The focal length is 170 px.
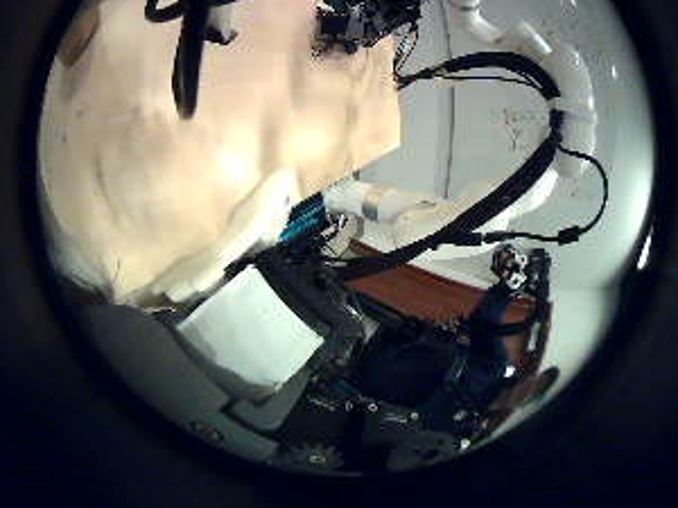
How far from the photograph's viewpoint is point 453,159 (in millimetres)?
868

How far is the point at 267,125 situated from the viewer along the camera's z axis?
0.737ft

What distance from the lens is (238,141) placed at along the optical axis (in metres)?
0.21

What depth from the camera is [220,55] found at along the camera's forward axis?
98 millimetres

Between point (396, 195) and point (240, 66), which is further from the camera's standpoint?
point (396, 195)

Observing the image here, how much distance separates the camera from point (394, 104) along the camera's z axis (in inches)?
17.42

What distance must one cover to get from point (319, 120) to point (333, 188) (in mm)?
195

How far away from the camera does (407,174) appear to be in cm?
116.5

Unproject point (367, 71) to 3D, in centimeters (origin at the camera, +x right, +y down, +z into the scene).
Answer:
(8.1, -48.9, 28.0)

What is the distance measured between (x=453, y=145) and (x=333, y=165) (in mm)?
954

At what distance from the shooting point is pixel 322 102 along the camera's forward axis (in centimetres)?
26.1

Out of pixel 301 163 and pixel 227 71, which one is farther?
pixel 301 163

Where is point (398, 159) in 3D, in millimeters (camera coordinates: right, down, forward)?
(466, -675, 1110)

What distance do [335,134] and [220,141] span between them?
0.26m

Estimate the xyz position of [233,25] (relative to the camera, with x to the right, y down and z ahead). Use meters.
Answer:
(-0.185, -0.305, 0.068)

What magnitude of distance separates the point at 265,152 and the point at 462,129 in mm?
1120

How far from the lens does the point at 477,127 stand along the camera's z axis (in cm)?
62.2

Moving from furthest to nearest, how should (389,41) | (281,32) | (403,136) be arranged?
(403,136), (389,41), (281,32)

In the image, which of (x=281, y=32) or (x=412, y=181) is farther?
(x=412, y=181)

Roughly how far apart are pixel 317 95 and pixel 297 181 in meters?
0.20

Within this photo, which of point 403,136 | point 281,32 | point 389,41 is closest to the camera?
point 281,32

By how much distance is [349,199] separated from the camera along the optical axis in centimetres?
43.2

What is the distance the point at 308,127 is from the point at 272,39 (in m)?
0.19
